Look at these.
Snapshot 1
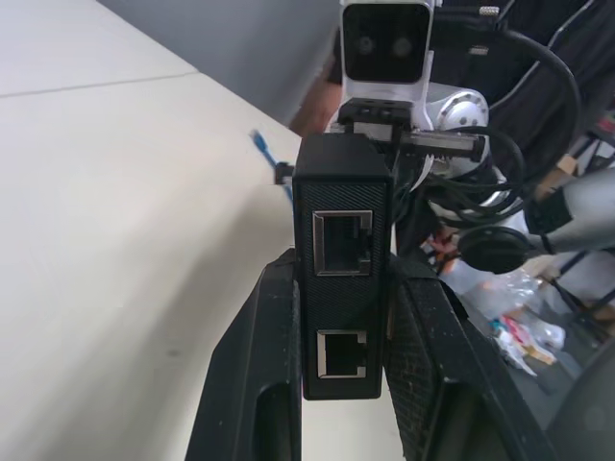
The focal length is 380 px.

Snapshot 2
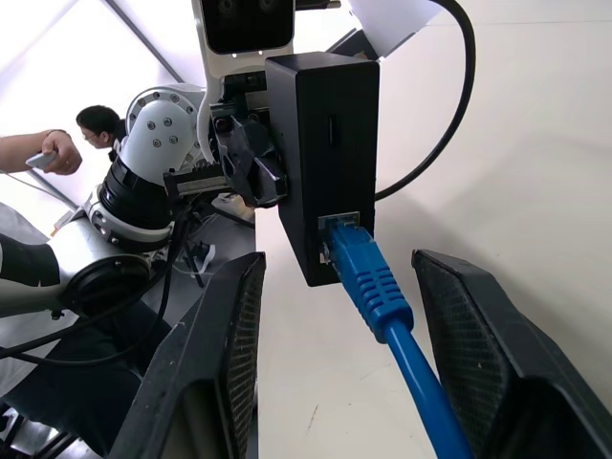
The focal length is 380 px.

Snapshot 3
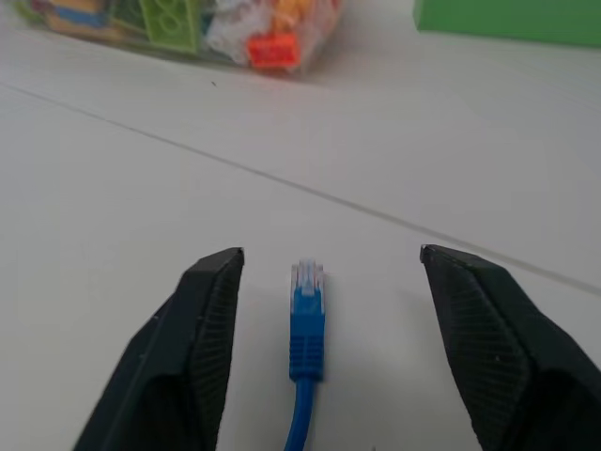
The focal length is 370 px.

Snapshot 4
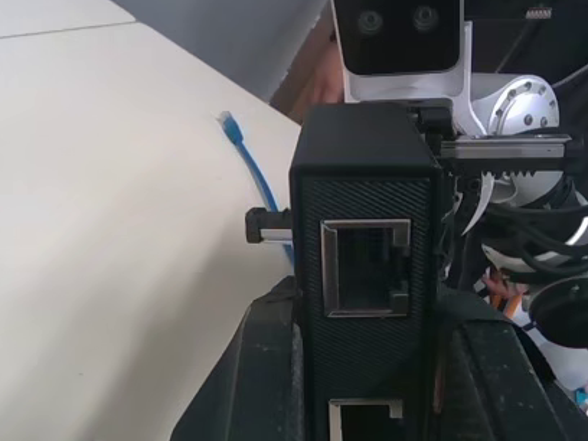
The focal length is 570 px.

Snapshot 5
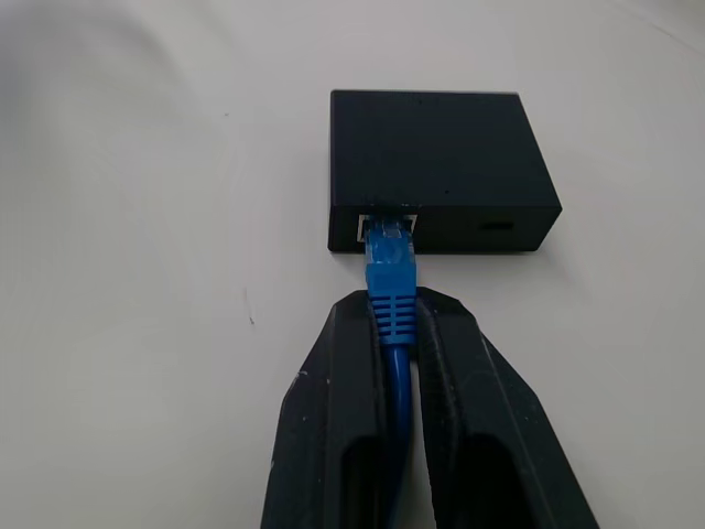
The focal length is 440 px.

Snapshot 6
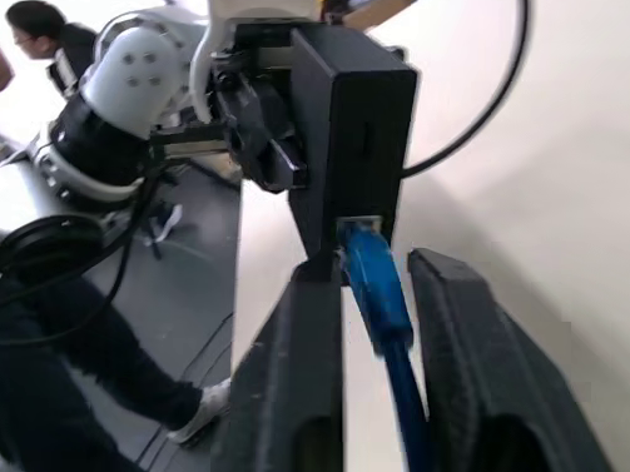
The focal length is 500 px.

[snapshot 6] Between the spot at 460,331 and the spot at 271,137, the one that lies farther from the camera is the spot at 271,137.
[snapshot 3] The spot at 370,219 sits 17 centimeters from the camera.
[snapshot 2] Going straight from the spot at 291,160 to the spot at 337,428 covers 16 centimeters.
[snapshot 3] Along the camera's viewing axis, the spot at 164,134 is 22 centimeters out.
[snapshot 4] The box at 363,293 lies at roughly 8 centimeters from the camera.
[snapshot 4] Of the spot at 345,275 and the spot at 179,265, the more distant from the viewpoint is the spot at 179,265.
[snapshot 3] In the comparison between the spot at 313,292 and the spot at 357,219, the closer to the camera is the spot at 313,292.
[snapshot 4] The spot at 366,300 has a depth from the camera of 8 centimeters.
